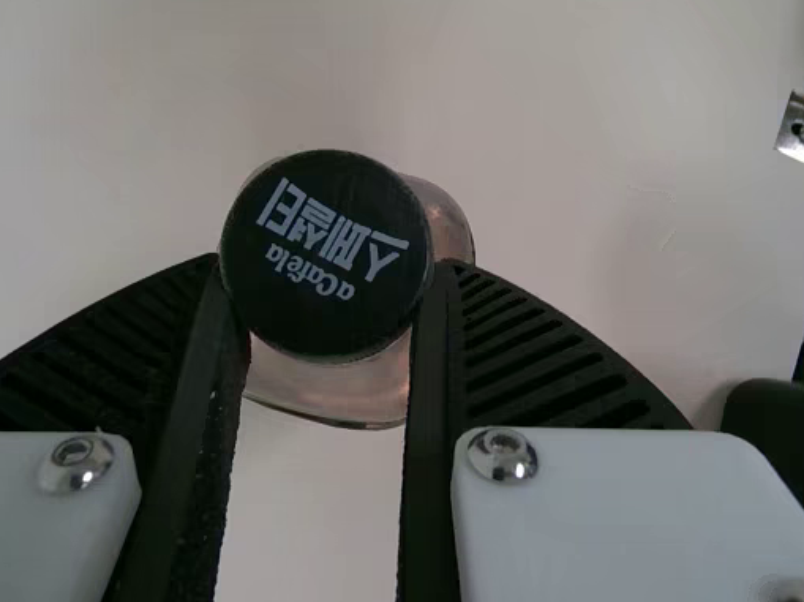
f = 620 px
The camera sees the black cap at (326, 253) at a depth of 10.9 cm.
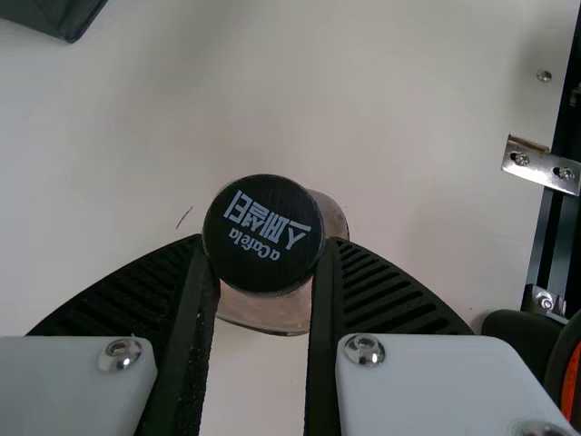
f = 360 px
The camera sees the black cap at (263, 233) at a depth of 10.9 cm.
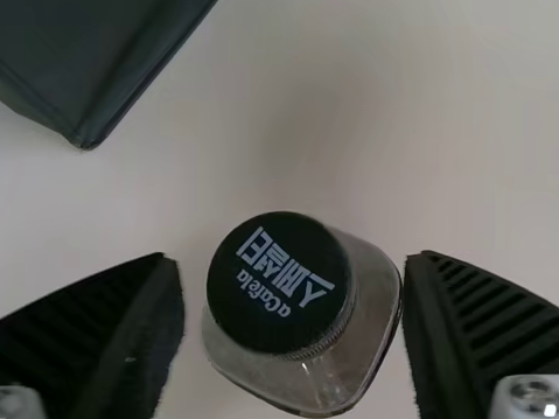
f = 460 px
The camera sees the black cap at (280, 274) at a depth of 11.9 cm.
